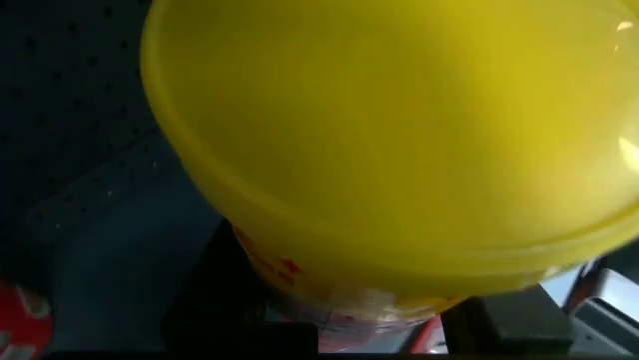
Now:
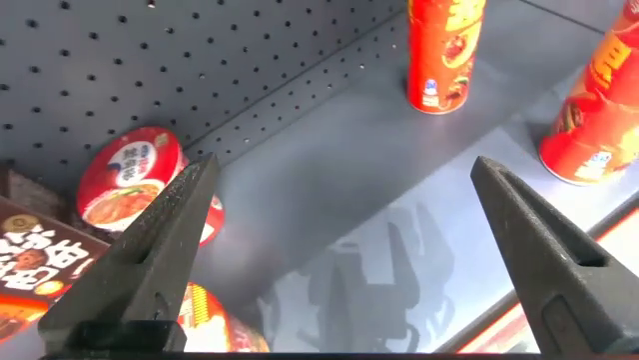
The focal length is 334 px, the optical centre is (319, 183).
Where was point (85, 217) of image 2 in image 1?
out of view
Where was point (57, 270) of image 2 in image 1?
out of view
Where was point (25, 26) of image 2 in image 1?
out of view
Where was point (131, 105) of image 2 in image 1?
out of view
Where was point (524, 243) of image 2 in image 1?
on the gripper
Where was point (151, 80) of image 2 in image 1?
out of view
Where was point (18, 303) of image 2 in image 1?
out of view
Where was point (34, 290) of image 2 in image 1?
out of view
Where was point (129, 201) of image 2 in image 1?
out of view
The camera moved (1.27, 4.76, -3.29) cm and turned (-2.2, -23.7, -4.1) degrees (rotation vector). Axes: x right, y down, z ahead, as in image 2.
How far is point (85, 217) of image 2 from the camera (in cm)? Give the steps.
In image 1: out of view, so can't triangulate
Depth ≈ 26.4 cm
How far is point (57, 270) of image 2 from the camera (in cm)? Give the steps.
In image 1: out of view, so can't triangulate
Depth ≈ 31.0 cm
